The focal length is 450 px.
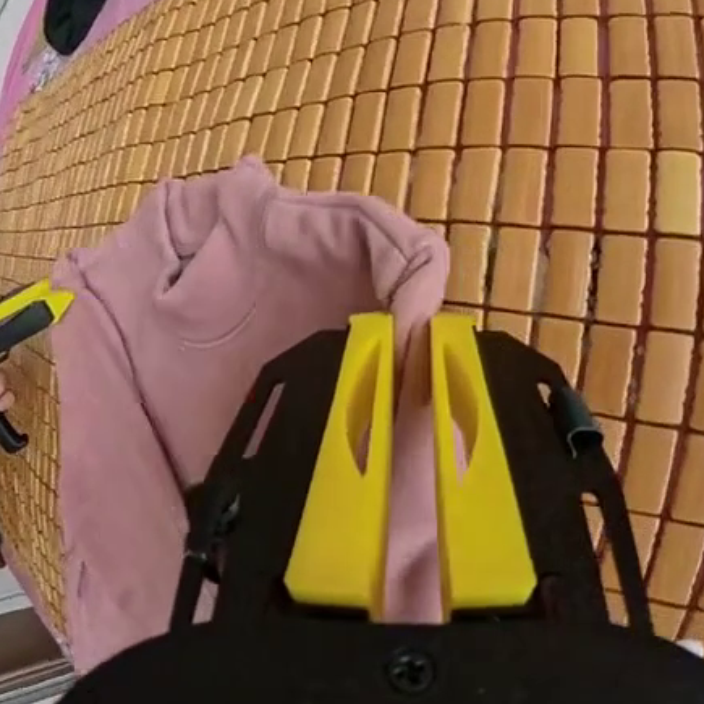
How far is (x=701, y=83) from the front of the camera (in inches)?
5.13

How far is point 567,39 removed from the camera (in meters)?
0.17

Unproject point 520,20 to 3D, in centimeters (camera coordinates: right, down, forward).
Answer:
(8.2, -16.9, 18.0)

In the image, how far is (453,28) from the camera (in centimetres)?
20.0

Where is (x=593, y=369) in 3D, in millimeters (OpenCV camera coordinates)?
(98, 9, 168)

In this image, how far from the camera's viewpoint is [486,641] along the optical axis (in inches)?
1.89

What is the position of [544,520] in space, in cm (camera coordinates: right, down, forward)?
(3.0, 2.8, 6.6)

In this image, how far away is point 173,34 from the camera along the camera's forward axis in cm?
37.3

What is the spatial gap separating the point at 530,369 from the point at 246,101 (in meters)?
0.30

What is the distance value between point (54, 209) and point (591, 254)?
0.62 meters

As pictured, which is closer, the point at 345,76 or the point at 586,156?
the point at 586,156

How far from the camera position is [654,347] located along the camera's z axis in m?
0.15

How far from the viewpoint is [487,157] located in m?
0.19

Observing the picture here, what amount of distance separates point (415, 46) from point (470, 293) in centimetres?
14.8

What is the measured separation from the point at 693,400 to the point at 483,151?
0.475 feet

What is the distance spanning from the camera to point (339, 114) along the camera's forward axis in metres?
0.25

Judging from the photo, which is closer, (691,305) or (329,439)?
(329,439)

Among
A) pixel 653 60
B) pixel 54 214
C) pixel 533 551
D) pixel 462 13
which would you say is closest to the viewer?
pixel 533 551

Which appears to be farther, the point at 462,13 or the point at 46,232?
the point at 46,232

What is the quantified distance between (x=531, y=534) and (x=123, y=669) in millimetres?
62

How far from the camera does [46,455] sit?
51.1 cm

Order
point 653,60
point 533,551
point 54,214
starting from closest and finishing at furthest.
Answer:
1. point 533,551
2. point 653,60
3. point 54,214
